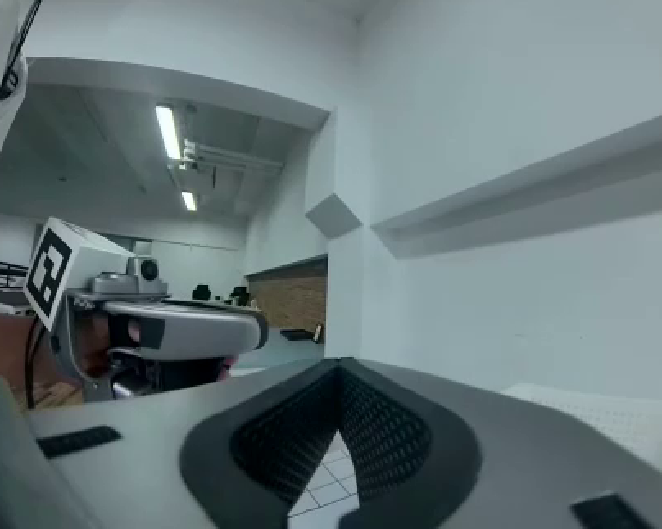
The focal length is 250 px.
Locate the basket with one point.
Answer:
(621,420)

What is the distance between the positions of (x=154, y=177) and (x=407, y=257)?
18.040 ft

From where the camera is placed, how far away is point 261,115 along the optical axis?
1253 mm

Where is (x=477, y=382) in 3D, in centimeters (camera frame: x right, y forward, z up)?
(49.4, 73.8, -41.8)

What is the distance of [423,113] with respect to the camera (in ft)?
2.65

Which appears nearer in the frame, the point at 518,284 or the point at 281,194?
the point at 518,284

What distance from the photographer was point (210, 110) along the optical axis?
8.605ft

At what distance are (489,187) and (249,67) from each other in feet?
4.24

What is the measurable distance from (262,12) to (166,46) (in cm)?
69.6

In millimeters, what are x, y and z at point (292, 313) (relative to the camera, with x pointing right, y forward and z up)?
(-428, 2729, -551)

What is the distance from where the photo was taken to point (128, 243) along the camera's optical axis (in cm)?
485.5

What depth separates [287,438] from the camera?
82 mm

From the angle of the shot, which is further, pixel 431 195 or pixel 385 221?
pixel 385 221

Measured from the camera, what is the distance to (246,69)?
40.48 inches

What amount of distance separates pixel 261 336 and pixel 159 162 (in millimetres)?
5196

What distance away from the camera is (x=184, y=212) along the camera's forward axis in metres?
5.36

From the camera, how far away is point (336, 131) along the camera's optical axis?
1.12m

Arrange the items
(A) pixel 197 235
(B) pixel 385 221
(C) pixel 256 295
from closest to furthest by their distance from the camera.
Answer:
(B) pixel 385 221, (C) pixel 256 295, (A) pixel 197 235
